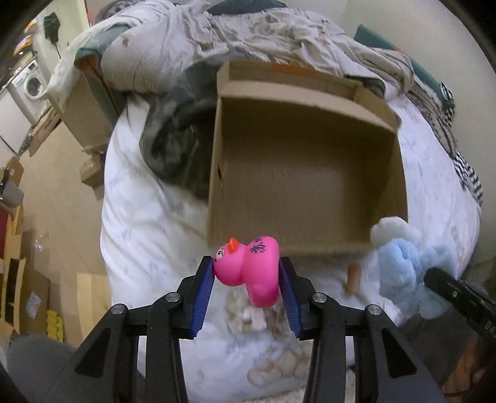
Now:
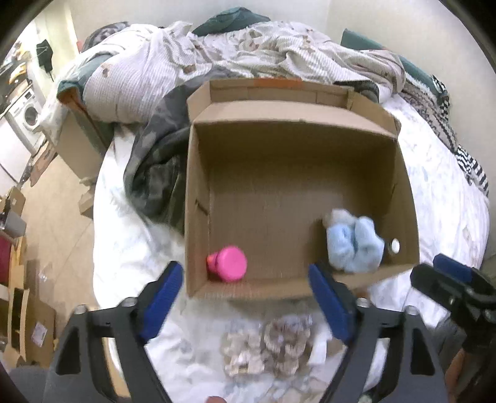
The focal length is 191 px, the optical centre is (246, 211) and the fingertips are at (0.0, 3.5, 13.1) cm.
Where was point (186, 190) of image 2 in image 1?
[213, 154]
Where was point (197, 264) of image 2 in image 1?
[215, 224]
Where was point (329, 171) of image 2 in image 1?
[333, 155]
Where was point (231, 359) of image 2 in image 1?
[235, 315]
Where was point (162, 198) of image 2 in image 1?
[181, 161]
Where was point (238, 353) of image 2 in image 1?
[243, 309]
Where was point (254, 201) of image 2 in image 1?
[265, 173]
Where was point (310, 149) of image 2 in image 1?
[318, 132]
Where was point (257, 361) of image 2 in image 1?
[260, 318]
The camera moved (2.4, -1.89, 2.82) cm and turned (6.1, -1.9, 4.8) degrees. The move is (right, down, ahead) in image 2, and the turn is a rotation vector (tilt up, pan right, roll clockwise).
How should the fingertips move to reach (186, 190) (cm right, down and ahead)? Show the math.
In image 1: (213, 154)
Lens distortion: small
Corrected for the turn = (213, 154) rotated by (-6.1, 1.9, -4.8) degrees = (217, 178)
Parallax in x = 217 - 186 = 31 px
Pixels from centre = 217 - 246 = -29 px
Depth = (focal length * move right - pixels from centre * move ahead) / parallax = (191 * 2.4 - (-29) * 2.82) / 31 = (458.4 - (-81.78)) / 31 = 540.18 / 31 = 17.4 cm
Right of the camera = (x - centre x) * depth / focal length = (186 - 246) * 17.4 / 191 = -5.5 cm
Down from the camera = (y - centre y) * depth / focal length = (190 - 211) * 17.4 / 191 = -1.9 cm
Offset = (right, down, depth) - fingertips = (-5.5, -1.9, 17.4) - (0.0, 3.5, 13.1) = (-5.5, -5.4, 4.3) cm
Is that point where the fingertips would close? no
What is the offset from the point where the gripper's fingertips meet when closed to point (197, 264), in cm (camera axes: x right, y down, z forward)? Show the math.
In image 1: (215, 224)
Lens distortion: too large to triangulate
Depth by eye ~ 19.2 cm
Right of the camera ~ -5.1 cm
Down from the camera ~ 5.7 cm
Offset = (right, down, depth) - fingertips = (-5.1, 5.7, 19.2) - (0.0, 3.5, 13.1) = (-5.1, 2.2, 6.1) cm
Is that point where the fingertips would close? no
